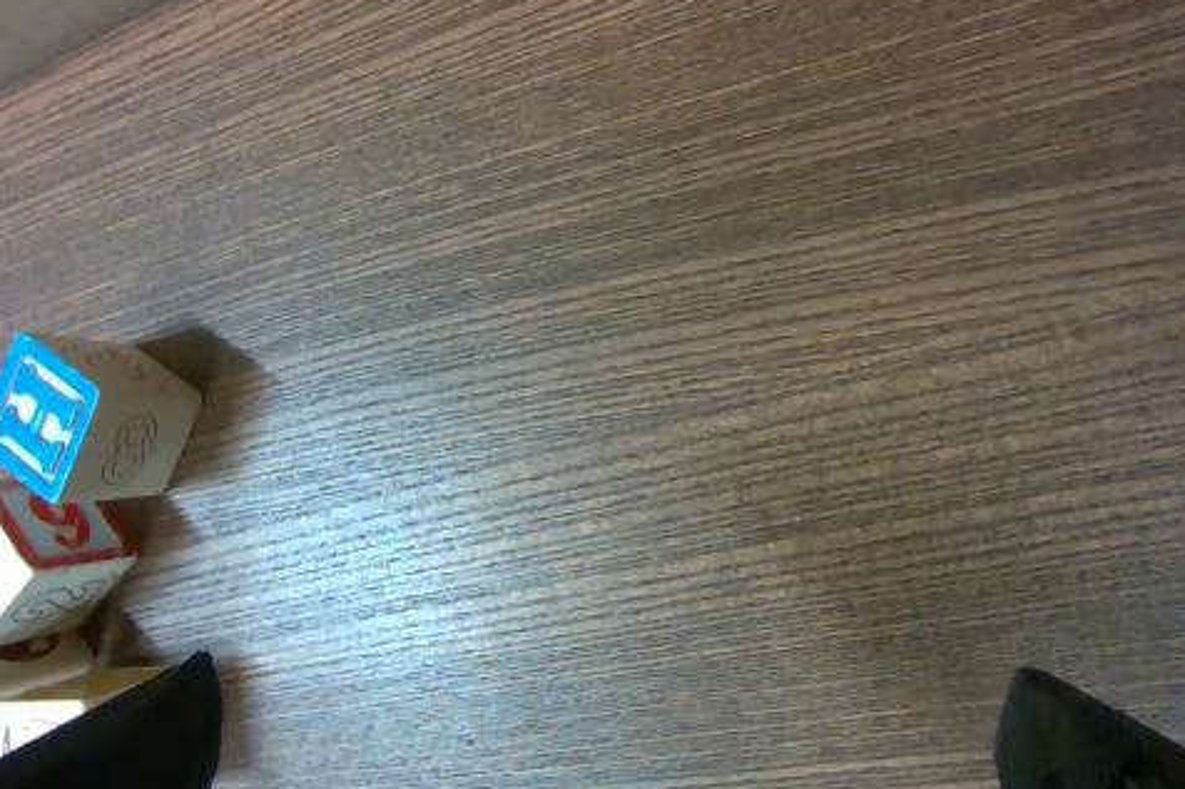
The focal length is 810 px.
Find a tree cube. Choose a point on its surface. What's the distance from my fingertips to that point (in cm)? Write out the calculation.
Where the fingertips would meet: at (608, 707), depth ≈ 9.5 cm
Tree cube: at (88, 416), depth ≈ 17.7 cm
Ahead = object depth - fingertip depth = 17.7 - 9.5 = 8.2 cm
Right of the fingertips ≈ -11.5 cm
Down from the fingertips ≈ -3.3 cm
Total distance = sqrt(ahead^2 + right^2 + down^2) = sqrt(8.2^2 + (-11.5)^2 + (-3.3)^2) = 14.5 cm
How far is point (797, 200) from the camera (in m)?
0.16
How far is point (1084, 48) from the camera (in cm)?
14.6
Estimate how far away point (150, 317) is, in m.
0.21
